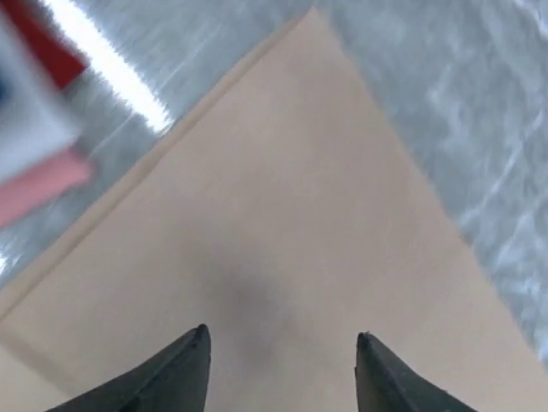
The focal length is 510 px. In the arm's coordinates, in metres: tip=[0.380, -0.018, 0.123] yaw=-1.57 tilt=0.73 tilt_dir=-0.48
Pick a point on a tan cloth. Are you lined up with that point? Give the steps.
Tan cloth: at (282, 224)
Where the gripper would land if lowered vertically: (205, 267)
Error right in the picture ~ 0.040 m
Error up in the picture ~ 0.019 m
Picture right, in the arm's axes = (cos(yaw), sin(yaw)) = (cos(-1.57), sin(-1.57)) = (0.001, -1.000)
Picture up, in the arm's axes = (-sin(yaw), cos(yaw)) = (1.000, 0.001)
Move = error right * picture right + error up * picture up = 0.040 * (0.001, -1.000) + 0.019 * (1.000, 0.001) = (0.019, -0.040) m
New position = tip + move = (0.380, -0.018) + (0.019, -0.040) = (0.399, -0.058) m
Distance to move = sqrt(0.019**2 + (-0.040)**2) = 0.044 m
Lined up (within 0.02 m)? 0.044 >= 0.02, so no
